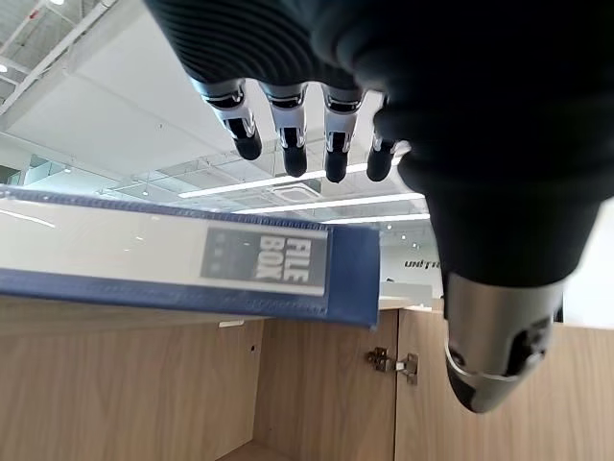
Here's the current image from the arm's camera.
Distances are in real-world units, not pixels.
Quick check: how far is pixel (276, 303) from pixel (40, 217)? Approximately 10.1 centimetres.
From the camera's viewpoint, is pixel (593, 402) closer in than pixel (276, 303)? Nope.
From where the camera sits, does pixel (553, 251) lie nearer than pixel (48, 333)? Yep.
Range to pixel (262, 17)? I'd estimate 6.9 centimetres.
